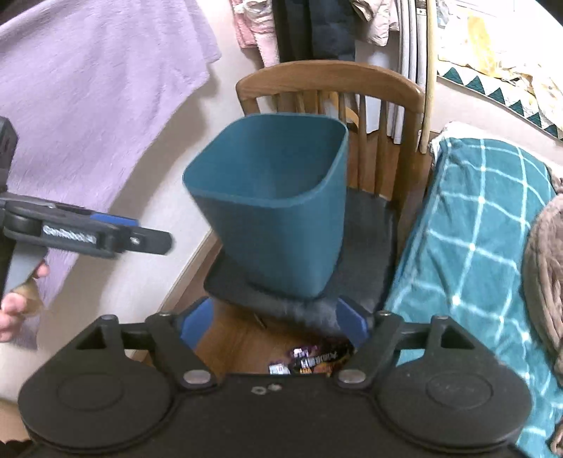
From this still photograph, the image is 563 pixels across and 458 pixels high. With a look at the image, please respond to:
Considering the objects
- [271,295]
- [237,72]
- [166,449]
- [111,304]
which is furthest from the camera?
[237,72]

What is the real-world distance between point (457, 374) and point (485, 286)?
0.411 m

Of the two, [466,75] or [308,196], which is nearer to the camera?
[308,196]

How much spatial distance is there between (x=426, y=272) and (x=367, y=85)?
15.60 inches

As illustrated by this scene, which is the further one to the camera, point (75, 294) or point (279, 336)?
point (279, 336)

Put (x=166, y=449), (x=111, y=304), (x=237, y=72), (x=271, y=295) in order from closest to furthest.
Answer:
(x=166, y=449), (x=271, y=295), (x=111, y=304), (x=237, y=72)

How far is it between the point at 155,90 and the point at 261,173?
0.401 meters

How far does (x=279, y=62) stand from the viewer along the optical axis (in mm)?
981

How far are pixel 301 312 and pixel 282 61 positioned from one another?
1.030m

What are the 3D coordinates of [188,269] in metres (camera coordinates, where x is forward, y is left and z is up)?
(1.117, 0.388, -0.130)

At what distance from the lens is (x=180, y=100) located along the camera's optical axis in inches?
24.87

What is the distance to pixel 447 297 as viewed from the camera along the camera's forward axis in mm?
357

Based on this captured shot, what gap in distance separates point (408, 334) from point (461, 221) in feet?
1.403

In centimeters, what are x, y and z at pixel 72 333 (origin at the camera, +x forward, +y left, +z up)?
(63.6, 67.8, -31.1)

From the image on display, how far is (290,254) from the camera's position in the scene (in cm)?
37.1

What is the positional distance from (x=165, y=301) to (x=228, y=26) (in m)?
1.224

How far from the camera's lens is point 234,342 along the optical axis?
947 millimetres

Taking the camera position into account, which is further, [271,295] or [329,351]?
[329,351]

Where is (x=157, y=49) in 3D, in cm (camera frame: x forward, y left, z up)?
(51.4, 31.8, 51.2)

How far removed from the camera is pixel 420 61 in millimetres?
884

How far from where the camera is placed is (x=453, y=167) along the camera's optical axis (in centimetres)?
46.6

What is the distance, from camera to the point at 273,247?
369 millimetres

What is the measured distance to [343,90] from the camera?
50.7cm
